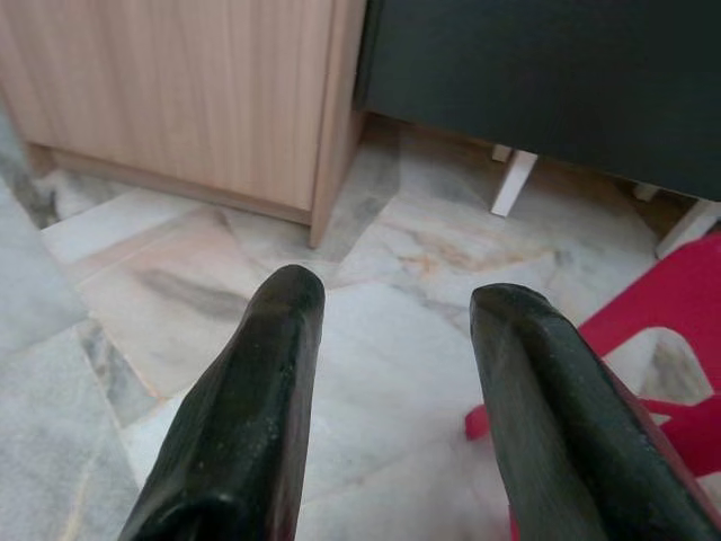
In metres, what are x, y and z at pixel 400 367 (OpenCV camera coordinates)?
(0.057, 0.160, 0.741)

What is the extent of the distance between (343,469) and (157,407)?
0.272 metres

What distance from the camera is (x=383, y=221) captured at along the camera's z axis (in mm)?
986

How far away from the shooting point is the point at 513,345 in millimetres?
77

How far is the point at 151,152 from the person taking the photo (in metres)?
0.792

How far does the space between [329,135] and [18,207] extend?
605mm

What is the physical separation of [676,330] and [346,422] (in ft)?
1.448

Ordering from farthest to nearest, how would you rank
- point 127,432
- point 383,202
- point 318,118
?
point 383,202 > point 318,118 > point 127,432

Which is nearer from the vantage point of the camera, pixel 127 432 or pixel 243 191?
pixel 127 432

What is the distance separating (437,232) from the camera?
3.261 feet

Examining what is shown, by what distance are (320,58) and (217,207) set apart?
41.4 centimetres

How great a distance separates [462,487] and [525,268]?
0.496 m

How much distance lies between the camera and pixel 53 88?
0.736m

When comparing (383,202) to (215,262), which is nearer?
(215,262)

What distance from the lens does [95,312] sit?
715 millimetres

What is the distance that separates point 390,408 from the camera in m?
0.689

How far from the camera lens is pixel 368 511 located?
58.6 cm

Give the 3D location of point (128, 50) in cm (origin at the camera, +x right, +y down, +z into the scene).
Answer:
(-34.8, -32.3, 66.5)

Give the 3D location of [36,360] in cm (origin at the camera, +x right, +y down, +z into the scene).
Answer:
(-47.3, 13.1, 64.8)

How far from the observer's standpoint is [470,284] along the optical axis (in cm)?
90.1

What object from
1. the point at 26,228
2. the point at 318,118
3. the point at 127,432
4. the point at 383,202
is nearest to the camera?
the point at 127,432

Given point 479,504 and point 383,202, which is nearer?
point 479,504

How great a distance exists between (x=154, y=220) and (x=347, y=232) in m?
0.374
